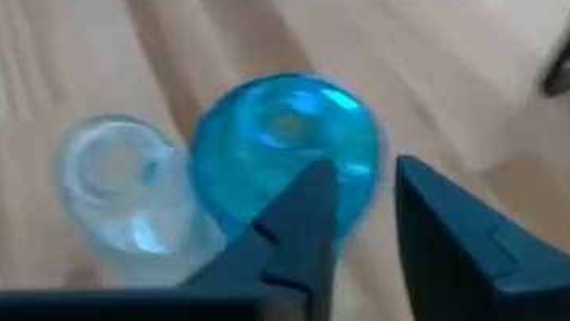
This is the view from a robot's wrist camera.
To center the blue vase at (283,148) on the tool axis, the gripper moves 0.021 meters to the left and 0.024 meters down.
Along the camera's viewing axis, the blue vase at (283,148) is 0.175 meters out.
